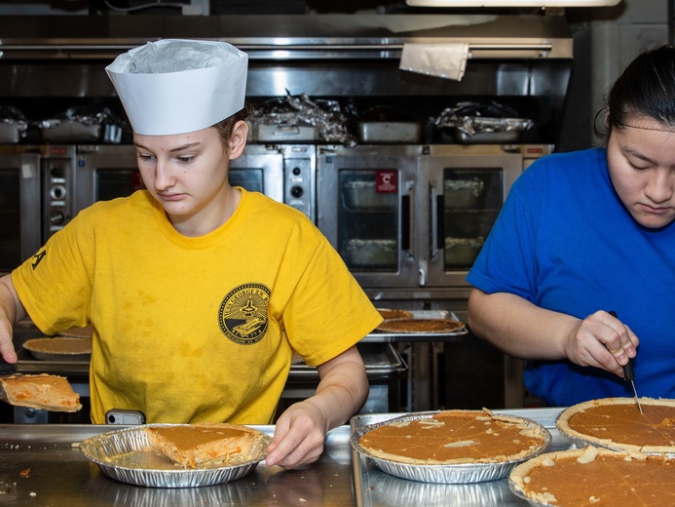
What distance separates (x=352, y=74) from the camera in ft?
17.7

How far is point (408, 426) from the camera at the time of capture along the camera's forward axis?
5.54 feet

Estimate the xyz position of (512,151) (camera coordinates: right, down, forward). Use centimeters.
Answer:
(107, -62, 509)

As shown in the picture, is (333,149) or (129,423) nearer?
(129,423)

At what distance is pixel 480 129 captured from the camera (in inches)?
201

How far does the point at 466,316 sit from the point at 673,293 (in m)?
3.16

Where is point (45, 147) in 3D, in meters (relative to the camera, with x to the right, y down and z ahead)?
(-1.77, -0.64, 5.12)

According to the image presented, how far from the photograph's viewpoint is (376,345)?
11.7 ft

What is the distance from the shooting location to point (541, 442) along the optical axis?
1536 millimetres

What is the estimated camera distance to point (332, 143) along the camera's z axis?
512 centimetres

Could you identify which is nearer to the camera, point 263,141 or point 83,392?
point 83,392

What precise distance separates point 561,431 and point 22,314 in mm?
1238

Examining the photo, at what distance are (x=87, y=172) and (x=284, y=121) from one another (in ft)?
4.06

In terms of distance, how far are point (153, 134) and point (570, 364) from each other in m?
1.08

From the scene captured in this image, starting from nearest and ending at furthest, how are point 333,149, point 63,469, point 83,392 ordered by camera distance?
point 63,469, point 83,392, point 333,149

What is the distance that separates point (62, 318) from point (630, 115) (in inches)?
52.7

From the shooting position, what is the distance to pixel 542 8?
541 cm

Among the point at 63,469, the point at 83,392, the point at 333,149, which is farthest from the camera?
the point at 333,149

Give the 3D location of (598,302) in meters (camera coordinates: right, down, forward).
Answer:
(0.59, 0.11, 1.87)

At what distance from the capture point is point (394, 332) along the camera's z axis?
11.5 ft

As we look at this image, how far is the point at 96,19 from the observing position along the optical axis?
5.18 metres

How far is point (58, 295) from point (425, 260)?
339cm
